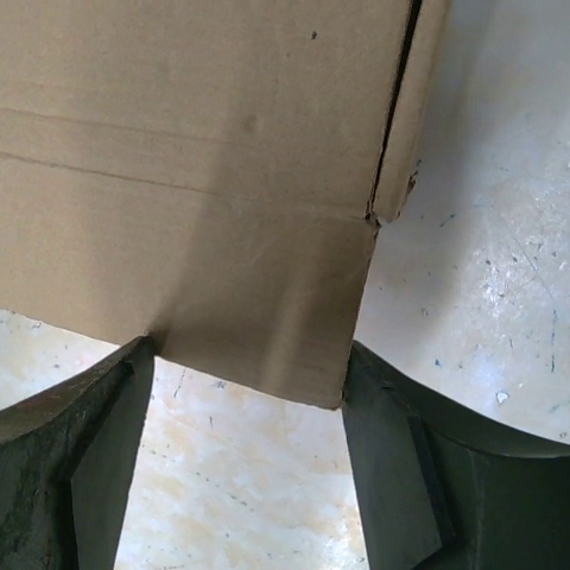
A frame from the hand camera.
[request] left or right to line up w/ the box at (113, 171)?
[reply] I'm going with left.
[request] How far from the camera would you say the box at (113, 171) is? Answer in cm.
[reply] Maybe 13 cm.
